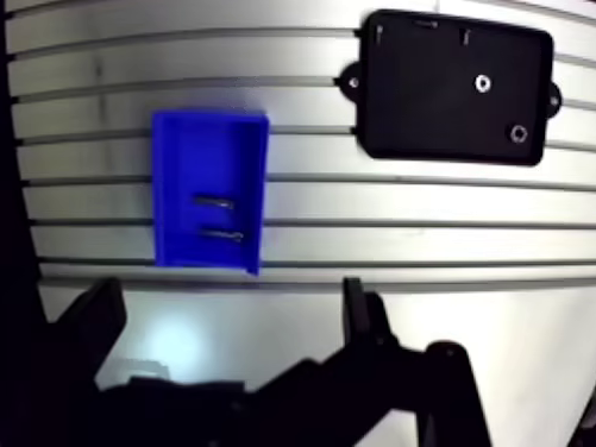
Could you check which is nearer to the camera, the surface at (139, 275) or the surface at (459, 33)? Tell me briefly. The surface at (459, 33) is closer.
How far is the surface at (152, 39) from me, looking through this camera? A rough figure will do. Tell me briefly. Close to 0.42 m.
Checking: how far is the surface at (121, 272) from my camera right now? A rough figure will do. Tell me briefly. That's 0.51 m.
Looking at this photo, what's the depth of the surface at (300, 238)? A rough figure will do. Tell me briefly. It's 0.49 m away.
